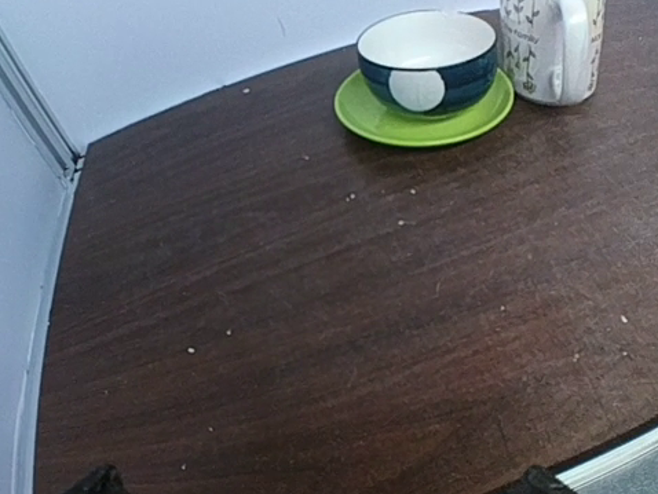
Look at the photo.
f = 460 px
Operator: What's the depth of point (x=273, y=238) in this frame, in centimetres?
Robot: 31.7 cm
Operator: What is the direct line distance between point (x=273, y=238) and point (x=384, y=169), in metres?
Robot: 0.097 m
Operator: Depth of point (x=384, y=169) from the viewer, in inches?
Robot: 13.4 in
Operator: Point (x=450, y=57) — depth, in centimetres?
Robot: 36.4 cm
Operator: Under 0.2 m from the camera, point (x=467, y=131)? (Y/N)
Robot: N
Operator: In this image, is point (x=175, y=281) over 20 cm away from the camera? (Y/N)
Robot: Y
